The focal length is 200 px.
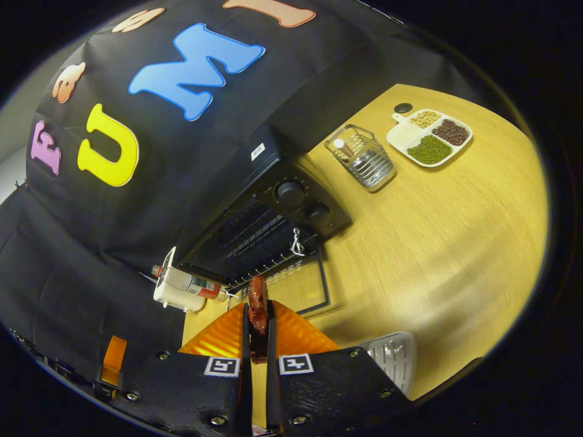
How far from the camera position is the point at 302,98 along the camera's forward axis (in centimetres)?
43.7

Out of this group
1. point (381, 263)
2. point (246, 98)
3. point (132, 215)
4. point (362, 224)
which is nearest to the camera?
point (381, 263)

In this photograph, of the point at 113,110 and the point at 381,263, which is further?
the point at 113,110

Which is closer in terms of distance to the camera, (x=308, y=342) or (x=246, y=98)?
(x=308, y=342)

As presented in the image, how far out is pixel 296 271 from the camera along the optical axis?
0.356 m

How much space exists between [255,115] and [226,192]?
0.329 metres

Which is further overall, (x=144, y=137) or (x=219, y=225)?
(x=144, y=137)

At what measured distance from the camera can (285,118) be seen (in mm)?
479

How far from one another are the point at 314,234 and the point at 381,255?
121 millimetres

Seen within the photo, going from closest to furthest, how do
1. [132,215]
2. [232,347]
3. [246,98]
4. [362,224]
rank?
[232,347] < [362,224] < [246,98] < [132,215]

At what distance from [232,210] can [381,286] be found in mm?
249

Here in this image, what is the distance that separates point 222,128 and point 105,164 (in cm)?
48.2

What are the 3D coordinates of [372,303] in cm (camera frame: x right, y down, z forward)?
(11.6, 12.7, 22.6)

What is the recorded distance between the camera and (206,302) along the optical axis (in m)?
0.552

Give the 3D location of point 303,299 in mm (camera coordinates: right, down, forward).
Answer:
(26, 155, 305)

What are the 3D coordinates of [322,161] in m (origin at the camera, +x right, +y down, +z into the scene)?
(0.087, -0.169, 0.492)

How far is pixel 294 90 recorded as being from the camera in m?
0.418

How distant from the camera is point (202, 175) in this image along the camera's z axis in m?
0.595

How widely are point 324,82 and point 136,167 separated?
0.691 meters

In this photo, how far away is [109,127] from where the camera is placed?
1.151 ft

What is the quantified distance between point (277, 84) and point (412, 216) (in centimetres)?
47.4

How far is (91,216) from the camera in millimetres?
551

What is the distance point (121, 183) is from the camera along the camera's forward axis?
1.696ft
